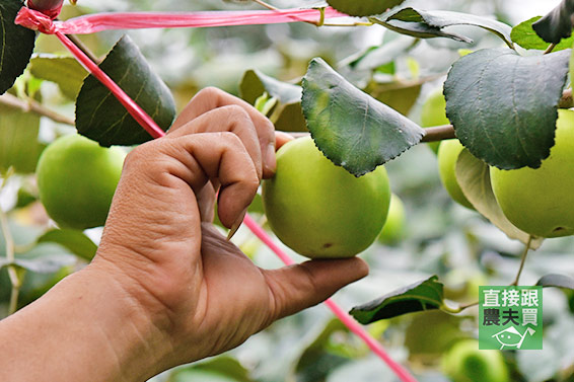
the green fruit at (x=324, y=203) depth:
20.2 inches.
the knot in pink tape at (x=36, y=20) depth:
20.1 inches.
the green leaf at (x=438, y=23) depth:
19.3 inches.
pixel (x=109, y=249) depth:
19.6 inches.
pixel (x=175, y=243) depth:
19.4 inches.
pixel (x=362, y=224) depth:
20.6 inches.
